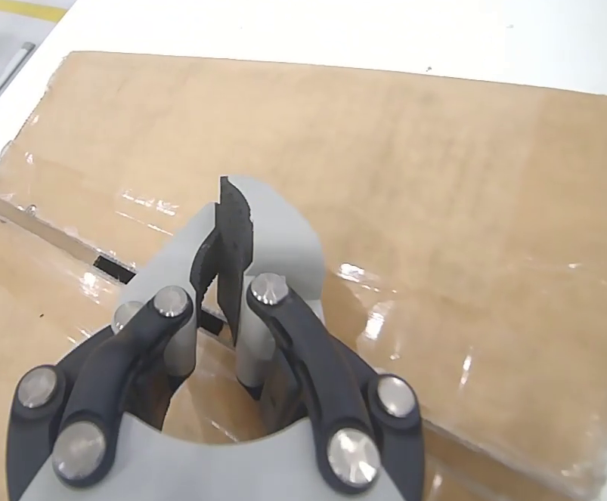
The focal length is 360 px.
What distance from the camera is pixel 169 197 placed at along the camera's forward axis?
151 mm

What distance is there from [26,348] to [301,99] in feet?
0.55

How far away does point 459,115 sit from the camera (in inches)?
5.32

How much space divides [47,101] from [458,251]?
245 mm

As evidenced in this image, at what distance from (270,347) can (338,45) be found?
36.0cm

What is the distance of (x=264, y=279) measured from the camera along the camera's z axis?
0.299ft

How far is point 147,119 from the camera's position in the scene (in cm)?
17.1

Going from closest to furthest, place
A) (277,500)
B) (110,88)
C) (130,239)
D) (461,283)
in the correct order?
(277,500), (461,283), (130,239), (110,88)

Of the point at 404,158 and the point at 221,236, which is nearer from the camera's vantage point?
the point at 221,236

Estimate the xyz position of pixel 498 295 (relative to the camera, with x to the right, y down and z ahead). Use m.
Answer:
(0.054, 0.012, 0.116)

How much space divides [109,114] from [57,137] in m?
0.04

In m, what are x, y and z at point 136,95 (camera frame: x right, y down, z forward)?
(-0.092, -0.085, 0.179)

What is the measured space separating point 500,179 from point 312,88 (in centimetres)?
7.9

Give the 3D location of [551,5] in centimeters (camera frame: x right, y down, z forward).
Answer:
(21.6, -21.0, 32.0)

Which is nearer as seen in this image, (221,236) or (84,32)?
(221,236)

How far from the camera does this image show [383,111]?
5.60 inches

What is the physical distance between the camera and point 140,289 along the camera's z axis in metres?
0.09

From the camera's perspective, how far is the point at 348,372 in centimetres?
7.7

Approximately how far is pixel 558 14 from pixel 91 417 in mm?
428

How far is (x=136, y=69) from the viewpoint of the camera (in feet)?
0.61

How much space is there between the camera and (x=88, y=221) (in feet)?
0.52

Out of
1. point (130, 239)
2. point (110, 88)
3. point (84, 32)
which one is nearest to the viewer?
point (130, 239)

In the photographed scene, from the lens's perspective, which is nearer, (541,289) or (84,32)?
(541,289)
